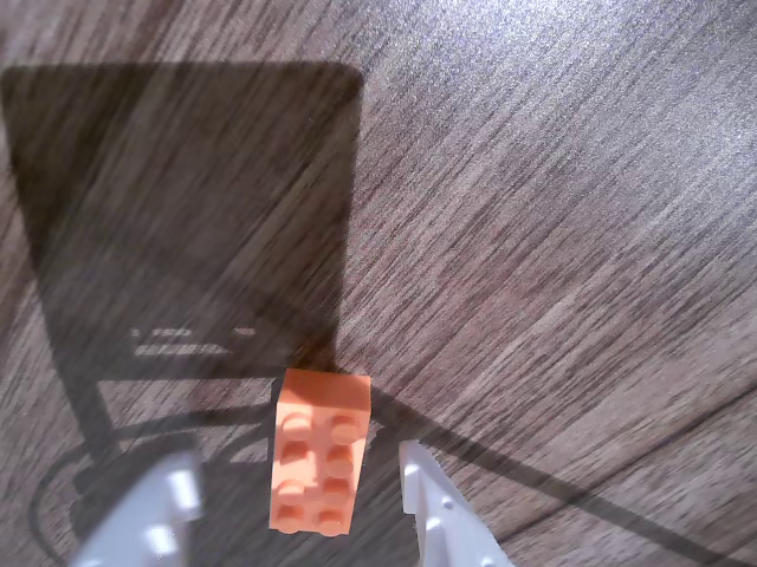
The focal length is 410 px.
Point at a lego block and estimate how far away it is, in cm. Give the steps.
Location: (318, 455)
Edges: (313, 532), (326, 373)
Size in the image = sqrt((326 - 313)**2 + (532 - 373)**2) = 160 px
Real size ~ 3.5 cm
Distance from the camera = focal length * real size / size in the image = 410 * 3.5 / 160 = 9.0 cm
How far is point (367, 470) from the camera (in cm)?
10.1
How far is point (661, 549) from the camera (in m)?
0.111
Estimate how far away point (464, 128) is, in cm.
7.0
